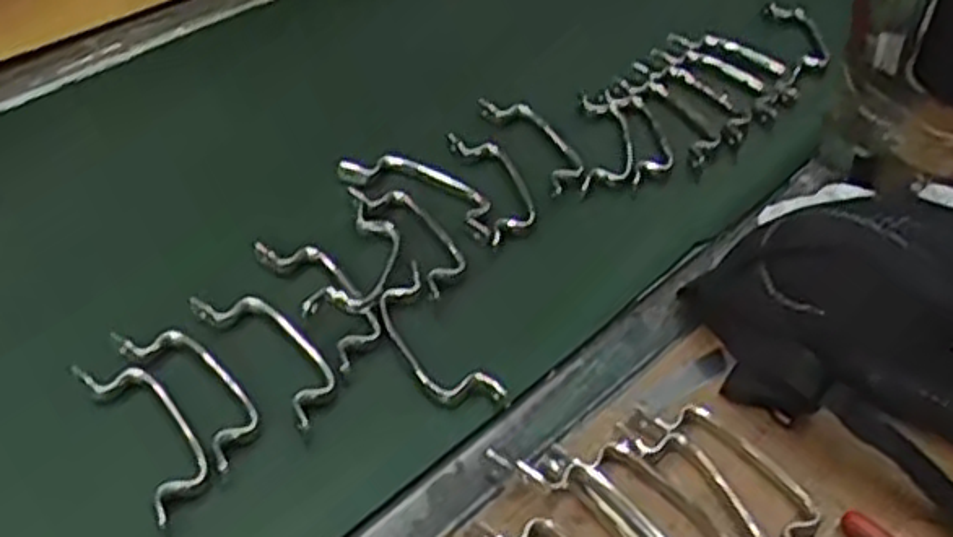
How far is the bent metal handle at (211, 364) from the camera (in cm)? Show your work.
Edges: (112, 332), (227, 470)
Actual span ≈ 10.7 cm
Span in the image = √((227 - 112)² + (470 - 332)²) = 180 px
Focal length ≈ 990 px
Distance = focal length · actual span / span in the image = 990 · 10.7 / 180 = 58.9 cm
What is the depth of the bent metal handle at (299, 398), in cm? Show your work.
Edges: (191, 297), (309, 427)
Actual span ≈ 10.9 cm
Span in the image = √((309 - 191)² + (427 - 297)²) = 176 px
Distance = focal length · actual span / span in the image = 990 · 10.9 / 176 = 61.3 cm
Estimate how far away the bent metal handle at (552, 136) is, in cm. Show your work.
Edges: (479, 98), (562, 192)
Actual span ≈ 10.1 cm
Span in the image = √((562 - 479)² + (192 - 98)²) = 125 px
Distance = focal length · actual span / span in the image = 990 · 10.1 / 125 = 80.0 cm
